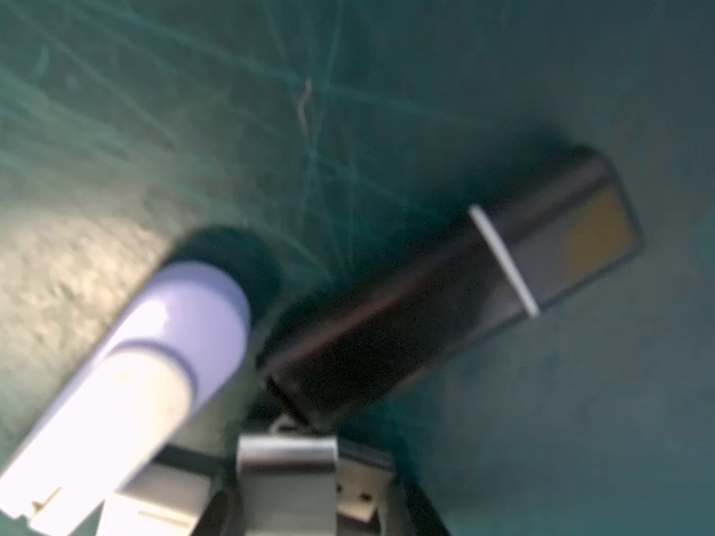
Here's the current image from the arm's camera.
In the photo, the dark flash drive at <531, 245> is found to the right of the gripper.
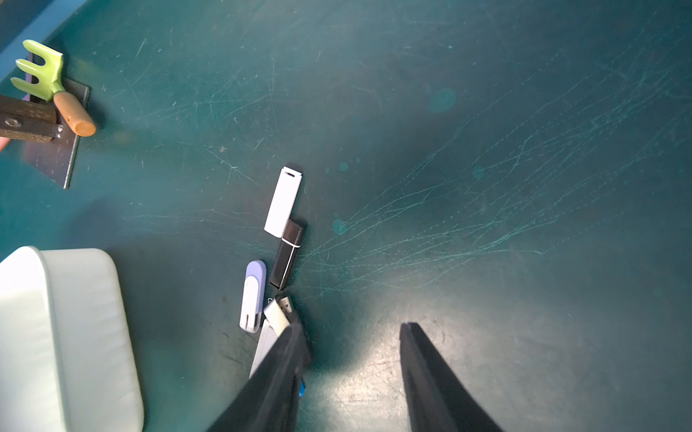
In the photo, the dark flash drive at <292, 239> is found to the left of the gripper.
